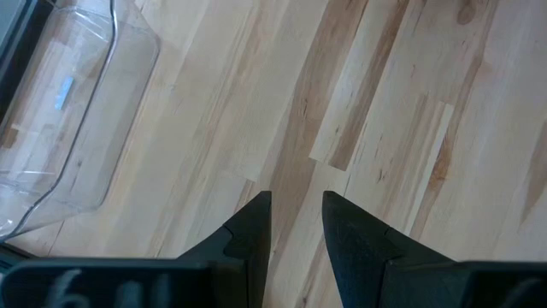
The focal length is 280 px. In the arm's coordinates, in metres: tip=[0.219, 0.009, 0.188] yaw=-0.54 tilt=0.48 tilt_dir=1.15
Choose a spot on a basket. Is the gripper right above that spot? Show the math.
Basket: pixel (69, 128)
Spot straight below the gripper: (296, 196)
Offset right in the image ≈ -0.269 m
Offset up in the image ≈ 0.080 m
Image right, in the arm's axes = (cos(yaw), sin(yaw)) = (cos(-0.54), sin(-0.54)) = (0.858, -0.514)
Image up, in the arm's axes = (-sin(yaw), cos(yaw)) = (0.514, 0.858)
Move = offset right × image right + offset up × image up = -0.269 × (0.858, -0.514) + 0.080 × (0.514, 0.858) = (-0.190, 0.207) m
Target = tip + move = (0.219, 0.009) + (-0.190, 0.207) = (0.029, 0.216) m
Length of the move = √((-0.190)² + 0.207²) = 0.281 m
Lined up (within 0.02 m)? 0.281 ≥ 0.02, so no
